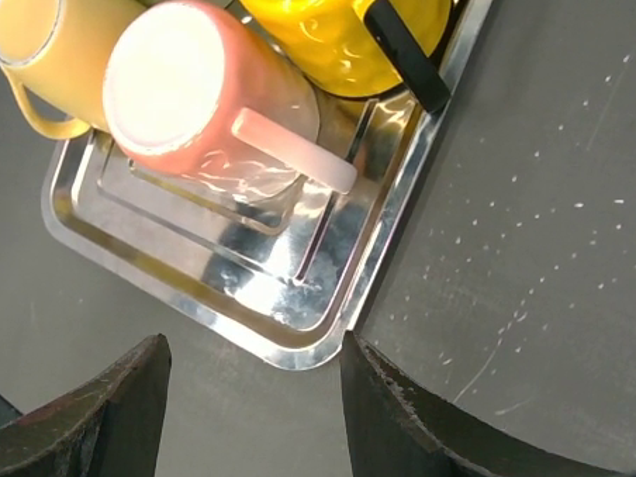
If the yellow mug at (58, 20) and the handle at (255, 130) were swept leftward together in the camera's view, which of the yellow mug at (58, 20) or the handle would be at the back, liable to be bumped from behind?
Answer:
the handle
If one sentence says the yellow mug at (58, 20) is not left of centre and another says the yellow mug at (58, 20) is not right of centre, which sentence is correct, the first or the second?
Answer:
the second
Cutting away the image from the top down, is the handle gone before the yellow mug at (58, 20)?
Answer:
no
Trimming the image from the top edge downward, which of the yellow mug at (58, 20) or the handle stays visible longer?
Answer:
the handle
